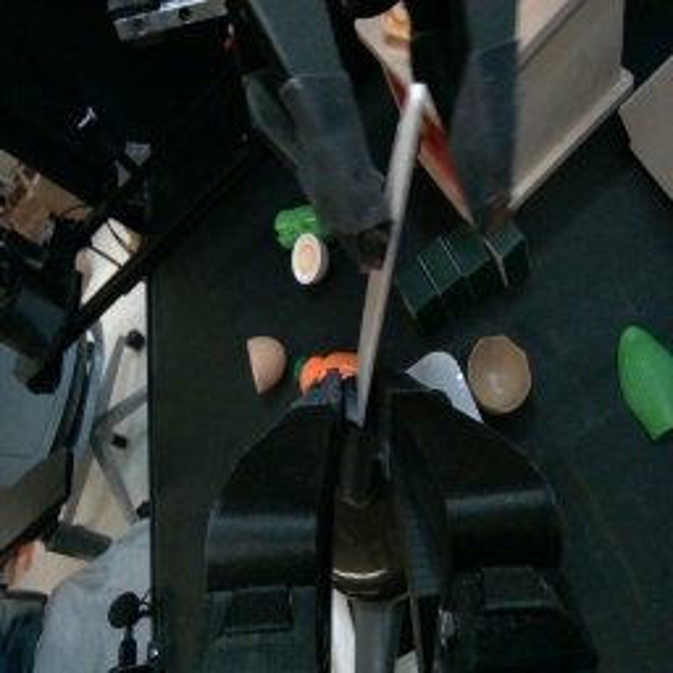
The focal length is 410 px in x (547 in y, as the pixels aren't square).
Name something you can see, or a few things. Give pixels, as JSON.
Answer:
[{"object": "knife blade", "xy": [400, 174]}]

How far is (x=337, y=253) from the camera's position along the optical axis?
44.2cm

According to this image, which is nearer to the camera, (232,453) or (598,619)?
(598,619)

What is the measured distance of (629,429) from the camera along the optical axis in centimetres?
25.9

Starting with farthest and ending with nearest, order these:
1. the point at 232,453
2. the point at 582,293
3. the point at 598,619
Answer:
1. the point at 232,453
2. the point at 582,293
3. the point at 598,619

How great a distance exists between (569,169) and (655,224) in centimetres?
7.2

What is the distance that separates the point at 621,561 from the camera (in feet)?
0.790

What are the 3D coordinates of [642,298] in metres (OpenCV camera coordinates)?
(0.207, -0.018, 0.279)

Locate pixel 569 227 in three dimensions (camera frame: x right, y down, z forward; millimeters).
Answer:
(180, -63, 320)

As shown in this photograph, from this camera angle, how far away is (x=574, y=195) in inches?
12.82

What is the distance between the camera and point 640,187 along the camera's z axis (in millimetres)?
302

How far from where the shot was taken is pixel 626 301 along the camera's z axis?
0.283 m

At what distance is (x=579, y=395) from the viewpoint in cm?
28.0

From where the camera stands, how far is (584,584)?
0.246 metres

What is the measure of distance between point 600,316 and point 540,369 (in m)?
0.049

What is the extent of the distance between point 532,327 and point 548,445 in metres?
0.068

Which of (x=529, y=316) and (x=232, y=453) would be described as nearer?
(x=529, y=316)

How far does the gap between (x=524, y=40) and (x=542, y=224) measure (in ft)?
0.367
